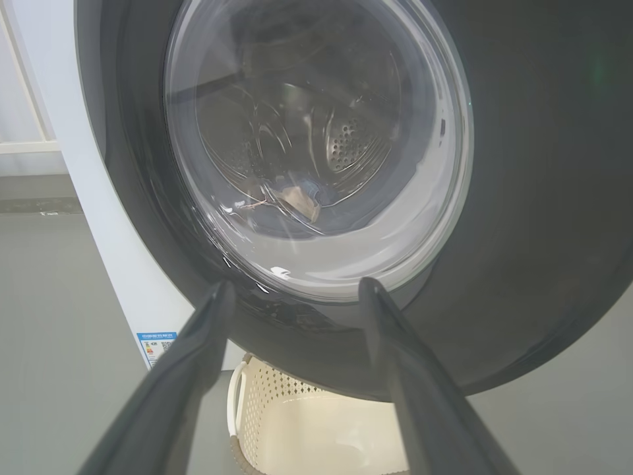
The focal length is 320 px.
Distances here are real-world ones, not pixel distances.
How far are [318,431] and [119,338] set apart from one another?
47.1 cm

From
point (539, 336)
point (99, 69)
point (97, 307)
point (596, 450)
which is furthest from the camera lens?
point (97, 307)

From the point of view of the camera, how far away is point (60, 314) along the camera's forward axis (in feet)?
2.432

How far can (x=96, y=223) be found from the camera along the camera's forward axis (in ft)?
1.416

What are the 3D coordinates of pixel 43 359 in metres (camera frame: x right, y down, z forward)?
(-0.573, 0.257, 0.628)

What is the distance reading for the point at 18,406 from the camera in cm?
53.8

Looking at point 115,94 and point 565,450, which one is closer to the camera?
point 115,94

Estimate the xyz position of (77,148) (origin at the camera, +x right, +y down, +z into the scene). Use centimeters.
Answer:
(-29.0, -10.8, 37.9)

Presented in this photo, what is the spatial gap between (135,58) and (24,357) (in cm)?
68.6

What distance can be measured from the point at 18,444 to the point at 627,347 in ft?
4.085

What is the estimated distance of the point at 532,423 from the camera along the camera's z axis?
55.9 centimetres

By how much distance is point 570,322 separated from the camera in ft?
0.670

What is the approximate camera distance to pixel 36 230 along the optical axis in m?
1.056

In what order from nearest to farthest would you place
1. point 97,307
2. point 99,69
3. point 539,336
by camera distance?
1. point 539,336
2. point 99,69
3. point 97,307

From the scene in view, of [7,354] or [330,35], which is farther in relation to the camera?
[7,354]

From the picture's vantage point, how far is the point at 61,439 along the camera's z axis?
0.494 metres

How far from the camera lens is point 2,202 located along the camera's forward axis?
102.7 cm

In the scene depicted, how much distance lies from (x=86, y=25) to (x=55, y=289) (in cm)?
79.1

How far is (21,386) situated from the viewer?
0.572 meters

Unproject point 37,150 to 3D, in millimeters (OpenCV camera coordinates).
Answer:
(-965, -303, 1069)

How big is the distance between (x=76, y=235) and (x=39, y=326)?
1.360 ft

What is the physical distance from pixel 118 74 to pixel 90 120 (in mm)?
58

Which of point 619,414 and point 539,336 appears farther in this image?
point 619,414
